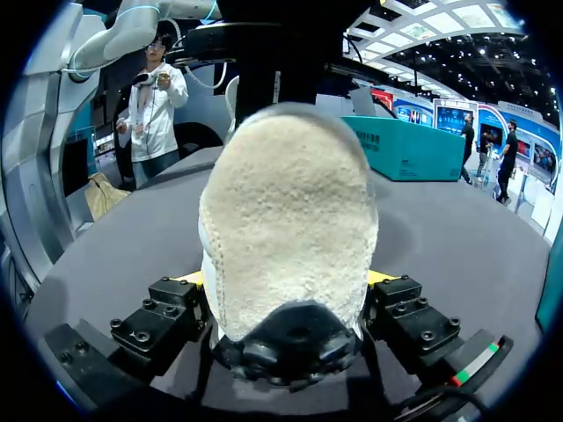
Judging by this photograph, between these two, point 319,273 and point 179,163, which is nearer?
point 319,273

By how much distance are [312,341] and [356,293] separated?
25 millimetres

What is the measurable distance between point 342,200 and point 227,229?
0.040 m

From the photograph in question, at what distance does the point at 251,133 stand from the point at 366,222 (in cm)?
5.1

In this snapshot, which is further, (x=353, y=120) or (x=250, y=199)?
(x=353, y=120)

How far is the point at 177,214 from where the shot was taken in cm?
24.7

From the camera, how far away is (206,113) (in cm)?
218.0

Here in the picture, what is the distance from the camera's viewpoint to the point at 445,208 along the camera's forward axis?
24.6cm

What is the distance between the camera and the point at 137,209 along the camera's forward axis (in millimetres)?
259

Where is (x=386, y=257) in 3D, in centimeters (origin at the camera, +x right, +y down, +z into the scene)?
(10.1, 5.5, 16.3)

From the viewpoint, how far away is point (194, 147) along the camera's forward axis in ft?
7.569

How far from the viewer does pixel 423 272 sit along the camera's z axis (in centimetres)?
13.4

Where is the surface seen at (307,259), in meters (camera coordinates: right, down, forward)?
(0.007, 0.019, 0.060)

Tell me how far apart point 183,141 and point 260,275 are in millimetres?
2769

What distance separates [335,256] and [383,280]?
44 mm

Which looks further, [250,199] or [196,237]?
[196,237]

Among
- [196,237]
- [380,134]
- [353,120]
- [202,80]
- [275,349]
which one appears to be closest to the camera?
[275,349]

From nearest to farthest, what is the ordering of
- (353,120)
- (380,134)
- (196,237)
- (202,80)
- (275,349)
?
(275,349) < (196,237) < (380,134) < (353,120) < (202,80)

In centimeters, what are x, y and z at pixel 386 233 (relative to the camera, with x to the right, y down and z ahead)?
(12.1, 3.7, 19.9)

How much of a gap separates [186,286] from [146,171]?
4.452 ft

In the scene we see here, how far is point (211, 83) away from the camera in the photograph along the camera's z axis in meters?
2.064

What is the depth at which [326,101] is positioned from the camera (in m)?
2.276

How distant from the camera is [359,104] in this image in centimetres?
76.3
